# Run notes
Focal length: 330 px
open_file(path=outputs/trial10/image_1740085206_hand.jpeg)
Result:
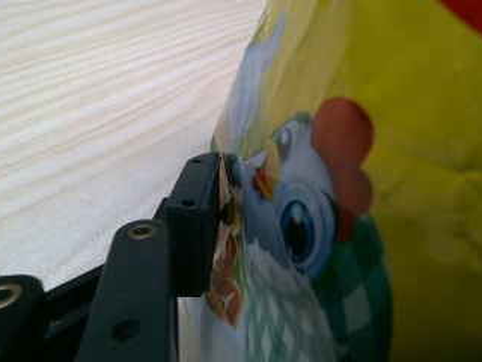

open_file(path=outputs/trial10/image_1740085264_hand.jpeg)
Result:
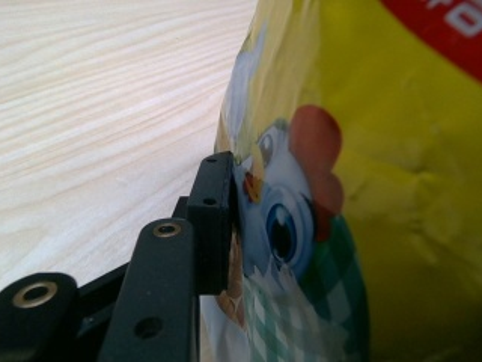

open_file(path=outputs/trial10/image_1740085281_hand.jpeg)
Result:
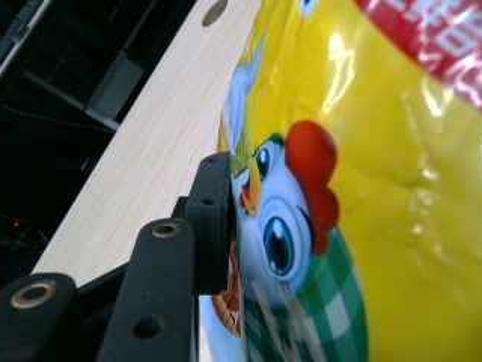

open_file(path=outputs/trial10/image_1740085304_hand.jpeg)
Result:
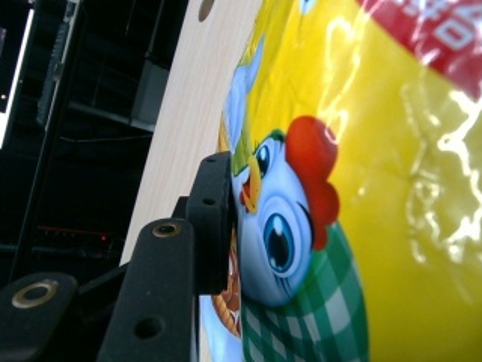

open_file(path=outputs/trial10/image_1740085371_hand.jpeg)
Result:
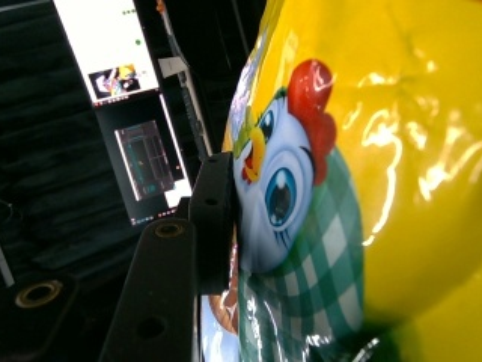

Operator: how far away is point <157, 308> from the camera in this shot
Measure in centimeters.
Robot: 5.9 centimetres
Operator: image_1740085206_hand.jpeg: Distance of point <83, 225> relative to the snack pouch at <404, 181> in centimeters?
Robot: 11.7 centimetres
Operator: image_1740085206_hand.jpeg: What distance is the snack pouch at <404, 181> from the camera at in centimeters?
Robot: 4.8 centimetres
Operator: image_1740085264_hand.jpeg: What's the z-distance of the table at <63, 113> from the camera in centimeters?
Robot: 18.5 centimetres
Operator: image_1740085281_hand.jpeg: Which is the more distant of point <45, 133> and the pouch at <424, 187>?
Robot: point <45, 133>
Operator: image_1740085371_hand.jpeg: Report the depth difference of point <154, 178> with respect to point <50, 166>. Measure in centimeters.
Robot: -31.8 centimetres
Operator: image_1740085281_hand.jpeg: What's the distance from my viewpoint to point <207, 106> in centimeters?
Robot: 36.4 centimetres
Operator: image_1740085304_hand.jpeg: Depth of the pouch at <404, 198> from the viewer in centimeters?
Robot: 5.5 centimetres
